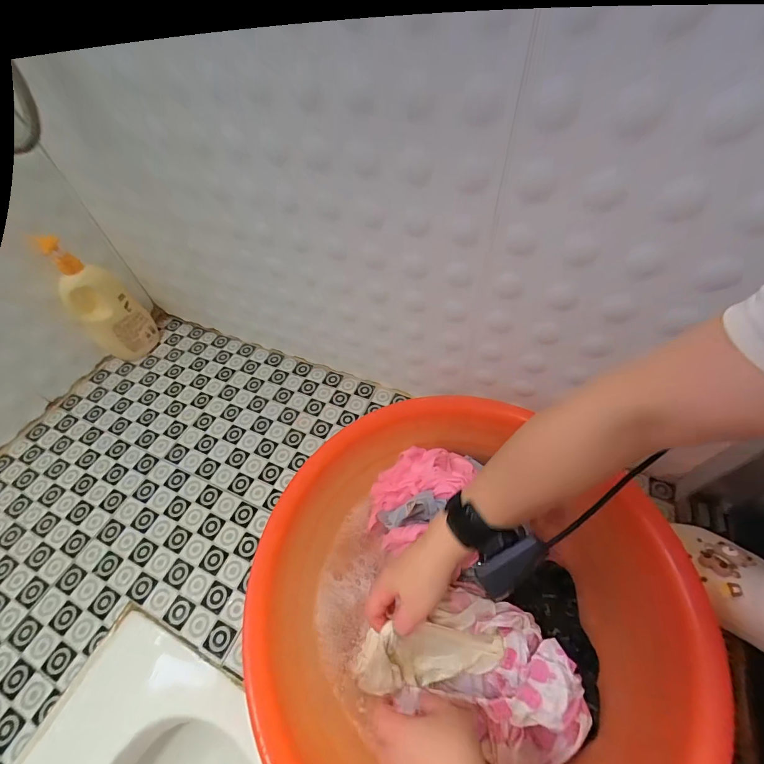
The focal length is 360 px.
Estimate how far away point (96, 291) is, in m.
0.723
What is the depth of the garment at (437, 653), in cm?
41.3
